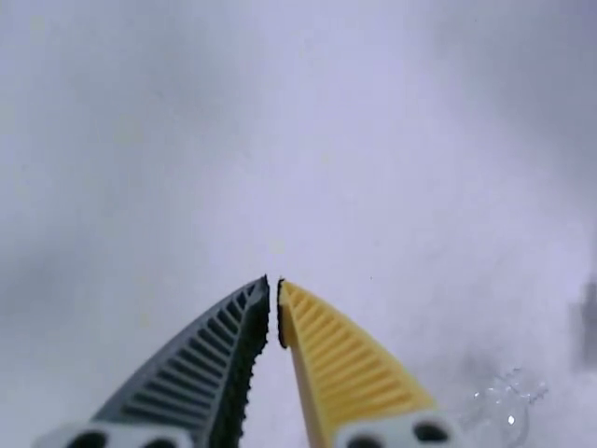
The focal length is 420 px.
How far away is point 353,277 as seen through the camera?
256mm

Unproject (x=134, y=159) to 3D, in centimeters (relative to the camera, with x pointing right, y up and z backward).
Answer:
(-10.5, 4.2, -26.8)

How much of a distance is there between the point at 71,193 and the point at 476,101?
0.266 metres

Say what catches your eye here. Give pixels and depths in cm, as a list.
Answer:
- table (186, 140): 27.1 cm

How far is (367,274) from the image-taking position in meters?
0.257

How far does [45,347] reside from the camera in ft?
0.810

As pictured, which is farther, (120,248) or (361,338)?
(120,248)

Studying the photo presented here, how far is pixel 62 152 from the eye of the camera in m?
0.268

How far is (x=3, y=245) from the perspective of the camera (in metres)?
0.257

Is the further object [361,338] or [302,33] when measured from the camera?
[302,33]

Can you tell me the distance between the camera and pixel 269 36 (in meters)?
0.285

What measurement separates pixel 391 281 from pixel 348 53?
0.503 ft

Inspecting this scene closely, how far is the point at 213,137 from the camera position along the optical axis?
0.271 meters

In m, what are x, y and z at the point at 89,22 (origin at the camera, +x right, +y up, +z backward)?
(-0.143, 0.137, -0.286)

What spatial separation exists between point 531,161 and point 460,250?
0.076 metres

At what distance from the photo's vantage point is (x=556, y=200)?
26.5 centimetres
